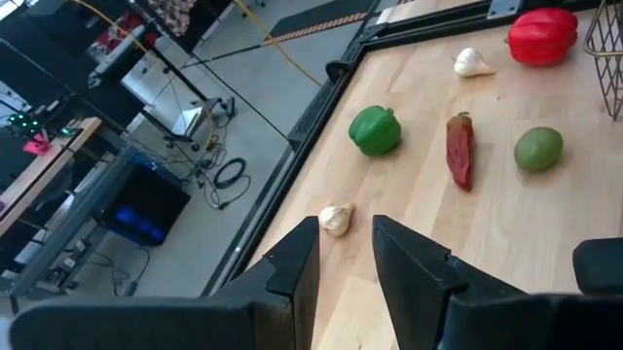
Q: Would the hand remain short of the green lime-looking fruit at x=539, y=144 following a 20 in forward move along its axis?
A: no
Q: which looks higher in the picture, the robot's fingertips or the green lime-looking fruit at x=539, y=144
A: the green lime-looking fruit at x=539, y=144
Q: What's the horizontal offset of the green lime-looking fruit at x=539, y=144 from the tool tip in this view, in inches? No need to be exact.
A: 11 in to the right
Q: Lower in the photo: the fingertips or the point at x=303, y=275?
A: the point at x=303, y=275
